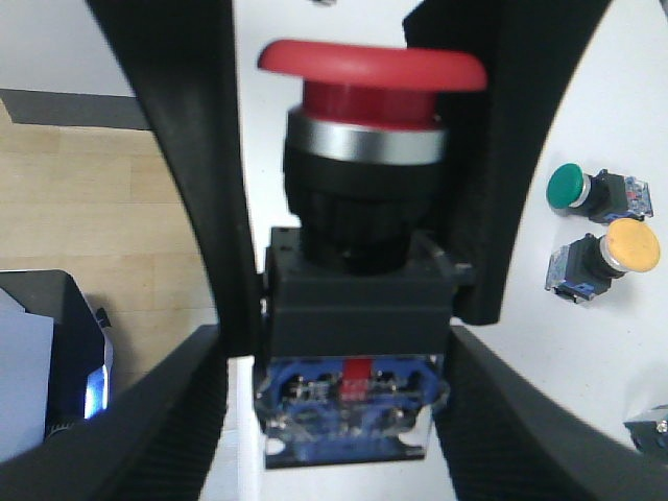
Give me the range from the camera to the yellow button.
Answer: 14.2 inches
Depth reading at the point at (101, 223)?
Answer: 40.0 inches
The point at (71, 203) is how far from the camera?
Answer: 40.1 inches
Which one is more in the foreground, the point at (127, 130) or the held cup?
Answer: This photo doesn't show any held cup.
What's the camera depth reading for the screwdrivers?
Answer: I don't see any screwdrivers in this image.
